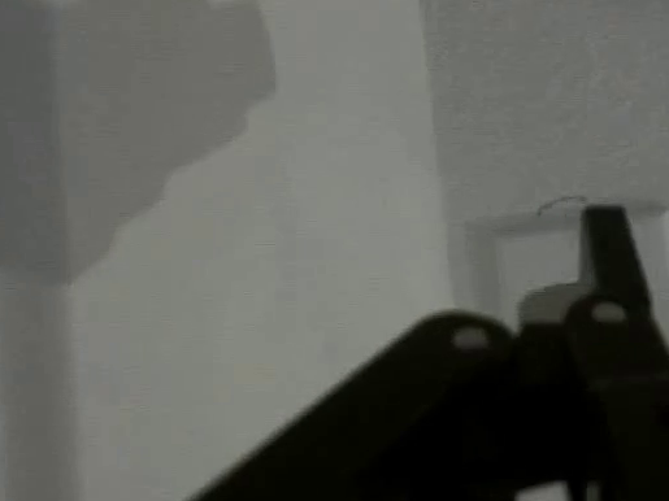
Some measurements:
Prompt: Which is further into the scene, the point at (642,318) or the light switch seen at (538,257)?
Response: The more distant is the light switch seen at (538,257).

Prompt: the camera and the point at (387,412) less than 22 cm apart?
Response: Yes.

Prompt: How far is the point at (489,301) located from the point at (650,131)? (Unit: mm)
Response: I get 90 mm.

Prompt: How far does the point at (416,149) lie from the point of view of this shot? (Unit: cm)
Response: Around 36.5 cm.

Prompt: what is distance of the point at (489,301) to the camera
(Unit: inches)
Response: I'd say 14.5 in.

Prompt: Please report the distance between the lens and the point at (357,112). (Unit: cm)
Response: Its depth is about 33.7 cm.

